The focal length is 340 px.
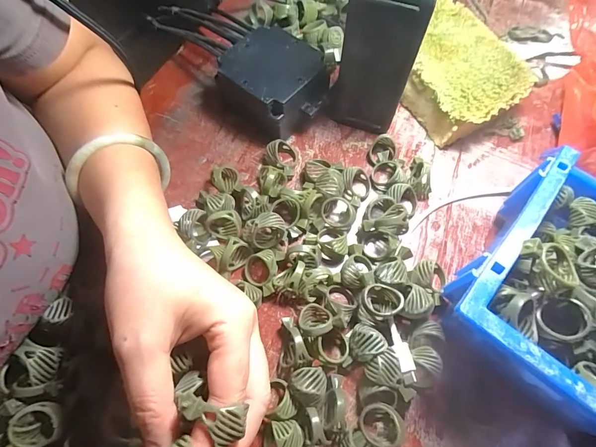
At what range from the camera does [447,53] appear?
306 mm

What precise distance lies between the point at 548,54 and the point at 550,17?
0.07 meters

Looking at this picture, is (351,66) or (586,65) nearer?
(351,66)

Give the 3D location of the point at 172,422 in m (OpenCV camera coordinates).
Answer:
(-0.061, 0.096, 0.166)

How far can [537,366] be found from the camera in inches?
6.73

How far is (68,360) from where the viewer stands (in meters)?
0.22

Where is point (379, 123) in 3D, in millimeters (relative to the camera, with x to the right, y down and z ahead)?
(74, -91, 312)

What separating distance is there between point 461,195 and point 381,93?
0.368 feet

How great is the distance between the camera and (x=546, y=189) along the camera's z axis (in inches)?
8.31

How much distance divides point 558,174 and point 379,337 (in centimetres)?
15.3

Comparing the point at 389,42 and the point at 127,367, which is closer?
the point at 127,367

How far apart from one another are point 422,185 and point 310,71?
13.5cm

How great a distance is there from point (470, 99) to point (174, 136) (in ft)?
0.88

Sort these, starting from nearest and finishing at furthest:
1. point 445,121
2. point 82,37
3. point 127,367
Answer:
1. point 127,367
2. point 82,37
3. point 445,121

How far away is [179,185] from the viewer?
0.30m

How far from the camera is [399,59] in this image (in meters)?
0.25

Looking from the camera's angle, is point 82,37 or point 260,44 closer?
point 82,37

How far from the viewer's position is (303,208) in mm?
275

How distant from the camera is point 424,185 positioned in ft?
0.94

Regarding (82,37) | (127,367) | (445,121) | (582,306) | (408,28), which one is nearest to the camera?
(127,367)

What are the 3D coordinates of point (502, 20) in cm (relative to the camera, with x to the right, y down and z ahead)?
(24.0, -23.8, 40.1)

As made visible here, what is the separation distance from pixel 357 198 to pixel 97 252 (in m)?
0.20

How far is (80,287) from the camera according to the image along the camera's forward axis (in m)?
0.24
